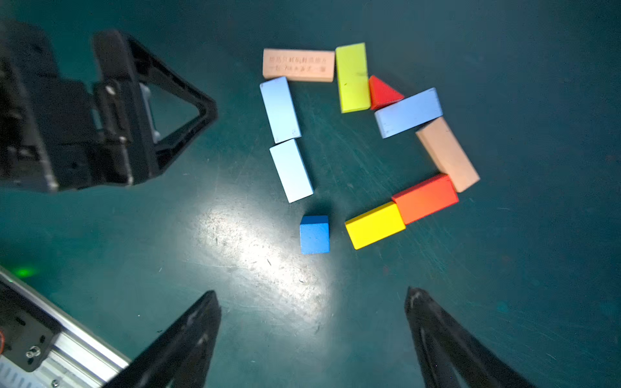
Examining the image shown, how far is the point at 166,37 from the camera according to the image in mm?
240

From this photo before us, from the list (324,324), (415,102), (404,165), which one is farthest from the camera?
(324,324)

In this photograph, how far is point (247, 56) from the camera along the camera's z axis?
0.782ft

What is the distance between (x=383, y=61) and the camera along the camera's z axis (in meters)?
0.234

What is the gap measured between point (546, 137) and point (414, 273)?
197 mm

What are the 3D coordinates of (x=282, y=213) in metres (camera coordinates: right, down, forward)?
(-0.030, 0.026, 0.252)

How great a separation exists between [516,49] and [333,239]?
0.271m

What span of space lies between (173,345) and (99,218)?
0.291 m

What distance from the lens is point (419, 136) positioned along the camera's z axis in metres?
0.233

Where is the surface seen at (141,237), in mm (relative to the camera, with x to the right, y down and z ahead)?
(-201, 54, 262)

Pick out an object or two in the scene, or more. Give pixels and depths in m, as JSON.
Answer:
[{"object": "heart", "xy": [425, 199], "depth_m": 0.227}]

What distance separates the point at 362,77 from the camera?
22.2cm

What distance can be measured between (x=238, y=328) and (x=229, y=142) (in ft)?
0.692

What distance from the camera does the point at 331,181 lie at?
247mm

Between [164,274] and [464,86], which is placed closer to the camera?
[464,86]

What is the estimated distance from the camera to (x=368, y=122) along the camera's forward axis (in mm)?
239

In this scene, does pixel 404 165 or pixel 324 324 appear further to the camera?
pixel 324 324

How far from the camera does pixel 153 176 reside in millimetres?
111
